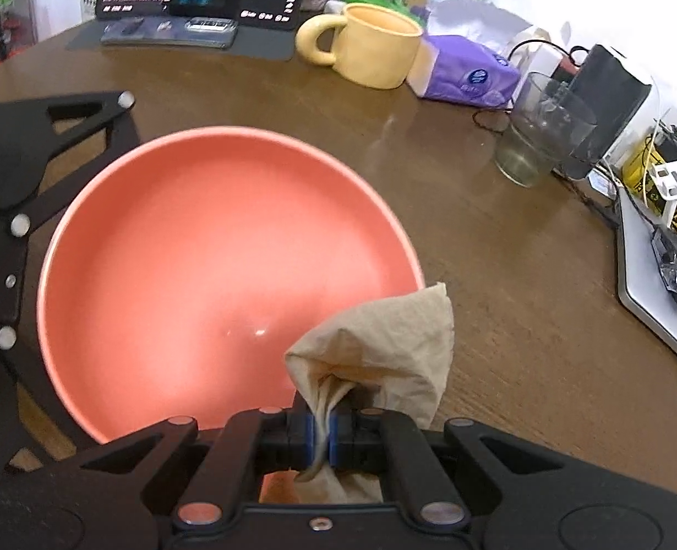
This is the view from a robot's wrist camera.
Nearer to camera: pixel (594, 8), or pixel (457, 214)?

pixel (457, 214)

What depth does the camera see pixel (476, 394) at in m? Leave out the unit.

0.240

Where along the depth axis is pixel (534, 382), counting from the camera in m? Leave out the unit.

0.256

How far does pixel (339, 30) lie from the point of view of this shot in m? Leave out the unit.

0.388

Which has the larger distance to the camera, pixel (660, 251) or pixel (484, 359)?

pixel (660, 251)

